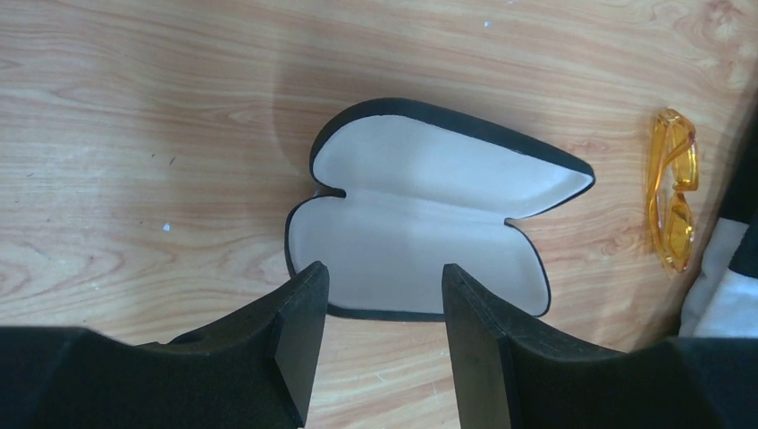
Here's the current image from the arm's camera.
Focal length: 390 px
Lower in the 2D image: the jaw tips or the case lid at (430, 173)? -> The jaw tips.
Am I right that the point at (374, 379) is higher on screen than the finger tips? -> No.
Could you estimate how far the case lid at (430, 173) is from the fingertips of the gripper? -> 6.2 centimeters.
